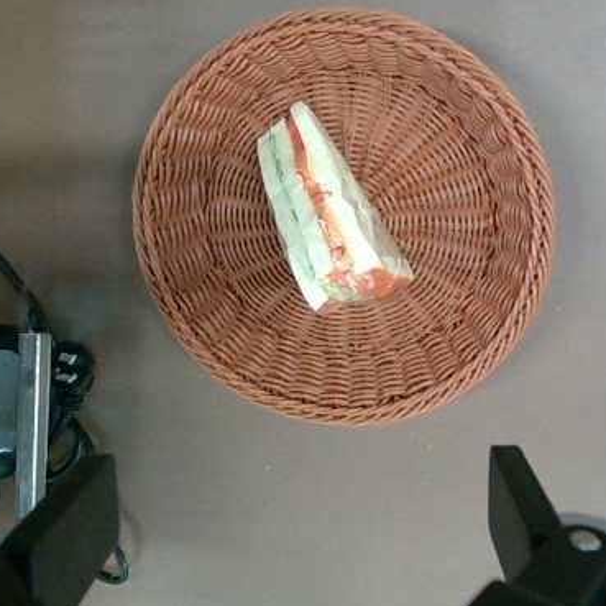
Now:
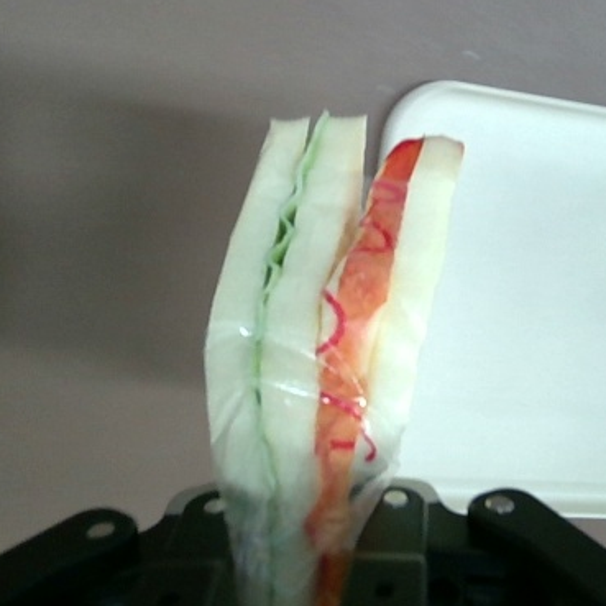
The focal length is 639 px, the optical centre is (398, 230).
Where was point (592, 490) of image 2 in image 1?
out of view
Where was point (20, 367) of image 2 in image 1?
[599, 327]
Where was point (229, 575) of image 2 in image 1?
on the gripper
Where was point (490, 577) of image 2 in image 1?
on the gripper
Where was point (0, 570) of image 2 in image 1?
on the gripper
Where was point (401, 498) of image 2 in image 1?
on the gripper
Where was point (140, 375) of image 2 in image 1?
out of view
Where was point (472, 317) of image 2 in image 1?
out of view
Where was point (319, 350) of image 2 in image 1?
out of view
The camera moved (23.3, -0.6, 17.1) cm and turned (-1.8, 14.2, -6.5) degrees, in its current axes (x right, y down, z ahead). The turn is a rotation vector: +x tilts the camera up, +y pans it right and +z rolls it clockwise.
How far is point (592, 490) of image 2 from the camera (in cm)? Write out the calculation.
Same point in image 1: out of view, so can't triangulate
Depth by eye ≈ 43.2 cm
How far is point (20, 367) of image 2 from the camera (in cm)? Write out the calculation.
Same point in image 1: (599, 327)
Lens distortion: small
With the camera's turn undone = (599, 327) rotated by (1.8, -14.2, 6.5) degrees = (424, 315)
Parallax in x = 424 - 20 = 404 px
Pixels from centre = 424 - 398 = 26 px
Depth = (focal length · move right - pixels from centre · move ahead) / parallax = (639 · 23.3 - 26 · 17.1) / 404 = (14888.7 - 444.6) / 404 = 14444.1 / 404 = 35.8 cm
